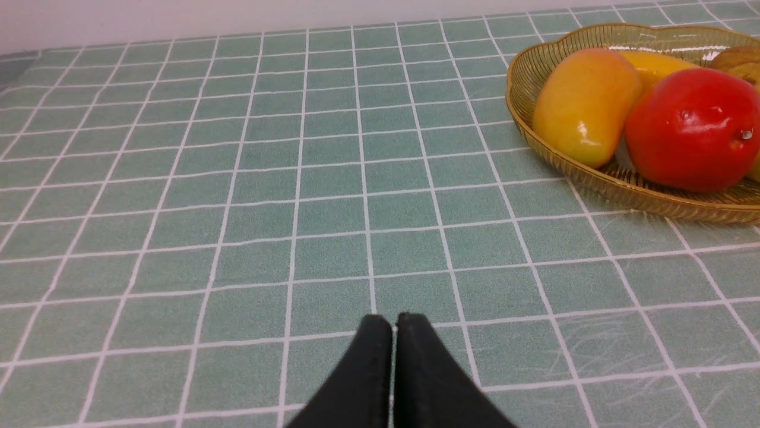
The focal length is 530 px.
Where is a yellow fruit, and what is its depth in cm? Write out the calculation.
Location: (589, 94)
Edge pixels: (545, 84), (625, 119)
Size in the image = √((625 - 545)² + (119 - 84)²) = 87 px
Physical size ≈ 5.8 cm
Depth = focal length × physical size / size in the image = 530 × 5.8 / 87 = 35.3 cm
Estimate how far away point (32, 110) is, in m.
0.46
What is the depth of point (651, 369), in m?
0.26
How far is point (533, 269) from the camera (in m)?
0.30
